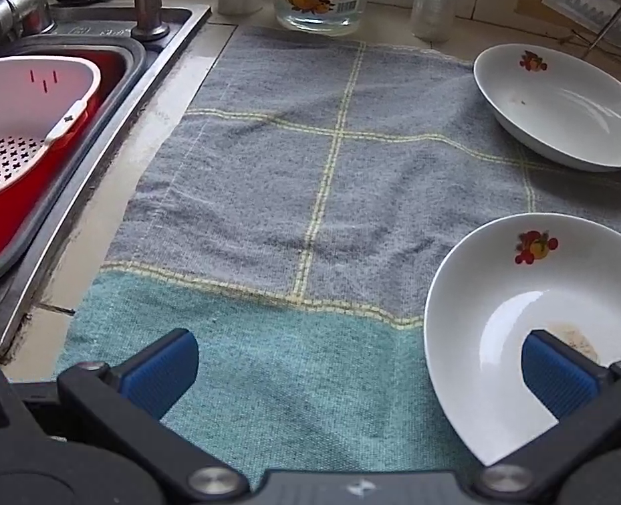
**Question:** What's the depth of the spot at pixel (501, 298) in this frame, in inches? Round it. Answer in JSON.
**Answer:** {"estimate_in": 10}

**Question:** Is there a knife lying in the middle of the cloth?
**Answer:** No, there isn't one.

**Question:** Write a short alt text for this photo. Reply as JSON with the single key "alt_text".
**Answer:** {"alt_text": "A gripper with blue pads above a grey and teal cloth on a kitchen counter, with white dishes to the right and a sink to the left."}

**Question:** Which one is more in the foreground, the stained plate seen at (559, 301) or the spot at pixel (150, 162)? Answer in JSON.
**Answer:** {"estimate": "stained plate seen at (559, 301)"}

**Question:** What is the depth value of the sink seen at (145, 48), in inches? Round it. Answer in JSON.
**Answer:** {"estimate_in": 18}

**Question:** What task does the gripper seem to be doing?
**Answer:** Probably picking up or placing a dish.

